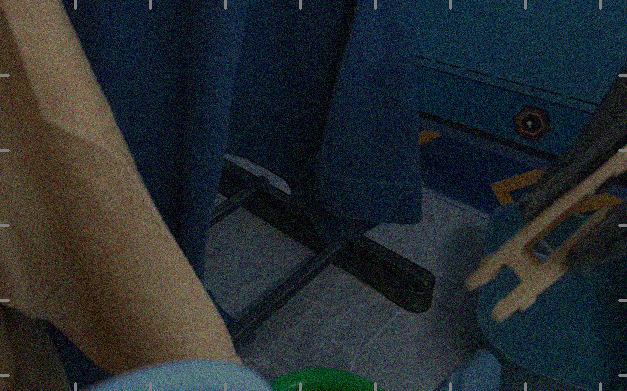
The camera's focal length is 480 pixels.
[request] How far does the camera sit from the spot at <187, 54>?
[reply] As far as I can tell, the spot at <187, 54> is 25.9 centimetres from the camera.
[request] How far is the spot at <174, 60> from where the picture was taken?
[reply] Relative to the camera, the spot at <174, 60> sits at a depth of 26.9 centimetres.
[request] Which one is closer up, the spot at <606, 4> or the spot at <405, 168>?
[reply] Weighing the spot at <606, 4> against the spot at <405, 168> for camera distance, the nearer is the spot at <405, 168>.
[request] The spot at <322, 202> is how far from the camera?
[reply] The camera is separated from the spot at <322, 202> by 28.2 centimetres.
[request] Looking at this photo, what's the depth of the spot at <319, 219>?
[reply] Along the camera's viewing axis, the spot at <319, 219> is 31.1 centimetres out.
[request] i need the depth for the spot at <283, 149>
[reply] In this image, the depth of the spot at <283, 149> is roughly 30.5 centimetres.
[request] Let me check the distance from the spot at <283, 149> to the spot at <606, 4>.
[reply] The Euclidean distance from the spot at <283, 149> to the spot at <606, 4> measures 49.3 centimetres.
